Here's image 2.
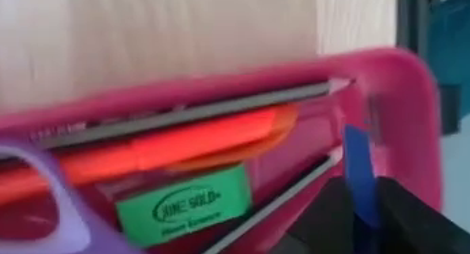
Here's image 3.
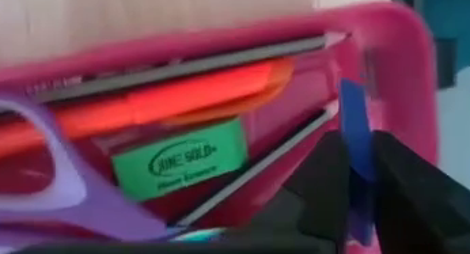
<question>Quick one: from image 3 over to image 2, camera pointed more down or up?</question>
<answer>Up.</answer>
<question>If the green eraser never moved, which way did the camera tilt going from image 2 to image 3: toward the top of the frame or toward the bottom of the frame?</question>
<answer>Toward the bottom of the frame.</answer>
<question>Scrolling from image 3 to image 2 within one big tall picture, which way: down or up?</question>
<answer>Up.</answer>
